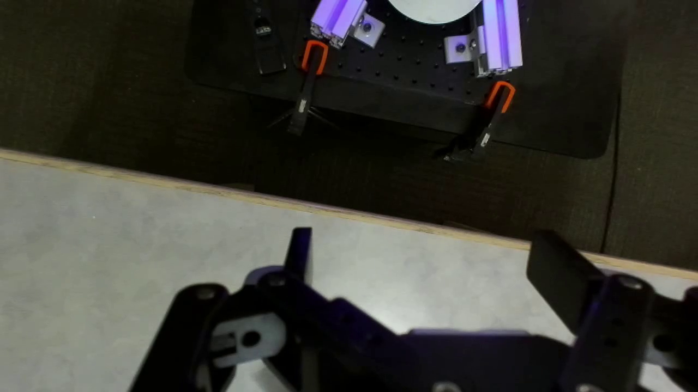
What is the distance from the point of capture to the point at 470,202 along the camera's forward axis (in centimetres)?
131.7

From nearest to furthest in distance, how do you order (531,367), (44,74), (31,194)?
(531,367) < (31,194) < (44,74)

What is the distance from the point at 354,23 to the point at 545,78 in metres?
0.273

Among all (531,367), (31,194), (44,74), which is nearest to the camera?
(531,367)

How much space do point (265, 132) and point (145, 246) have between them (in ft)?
2.640

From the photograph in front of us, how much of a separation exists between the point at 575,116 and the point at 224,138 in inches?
39.57

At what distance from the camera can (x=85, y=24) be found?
1.237 meters

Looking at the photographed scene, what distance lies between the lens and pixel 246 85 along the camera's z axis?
532 millimetres

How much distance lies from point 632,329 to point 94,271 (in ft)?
1.889

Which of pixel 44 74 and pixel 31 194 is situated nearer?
pixel 31 194

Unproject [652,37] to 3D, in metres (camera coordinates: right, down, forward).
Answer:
(1.008, -0.535, 1.335)

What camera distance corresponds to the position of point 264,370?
1.727ft

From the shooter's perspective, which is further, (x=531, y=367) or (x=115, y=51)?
(x=115, y=51)

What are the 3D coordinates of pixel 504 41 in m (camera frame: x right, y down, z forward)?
(0.196, -0.200, 0.510)

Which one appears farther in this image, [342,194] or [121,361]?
[342,194]

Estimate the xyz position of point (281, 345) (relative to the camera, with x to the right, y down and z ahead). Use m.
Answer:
(-0.020, 0.043, 0.116)

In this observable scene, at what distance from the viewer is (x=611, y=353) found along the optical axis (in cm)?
8.1

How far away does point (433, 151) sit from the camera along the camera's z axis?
1302 millimetres

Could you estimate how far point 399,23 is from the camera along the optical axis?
0.531 metres

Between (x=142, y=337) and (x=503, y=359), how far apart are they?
1.785 feet

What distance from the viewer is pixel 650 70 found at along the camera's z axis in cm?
133.8

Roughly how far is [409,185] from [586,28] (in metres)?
0.788

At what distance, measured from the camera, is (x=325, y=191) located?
128.9 cm
